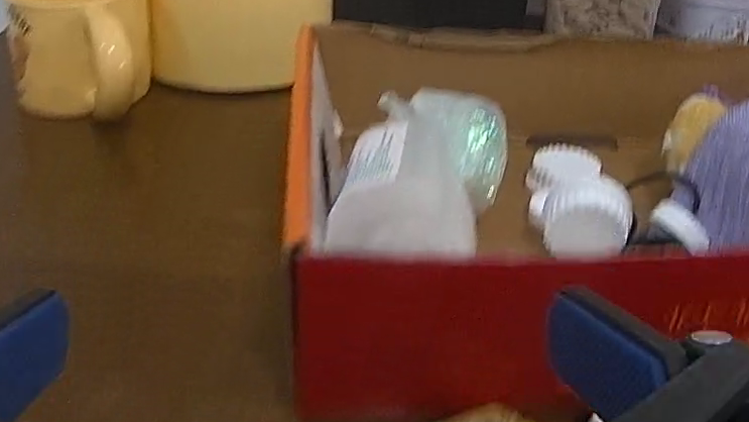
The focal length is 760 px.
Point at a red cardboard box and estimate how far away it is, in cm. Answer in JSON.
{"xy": [453, 329], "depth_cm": 21.4}
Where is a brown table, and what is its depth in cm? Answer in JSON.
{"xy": [73, 202], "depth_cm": 37.2}
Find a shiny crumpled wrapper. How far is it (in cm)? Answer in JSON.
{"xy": [470, 128], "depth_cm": 33.4}
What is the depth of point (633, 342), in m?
0.10
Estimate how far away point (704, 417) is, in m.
0.07
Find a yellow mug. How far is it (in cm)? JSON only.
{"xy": [79, 56], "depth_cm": 44.8}
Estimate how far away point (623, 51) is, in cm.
41.7
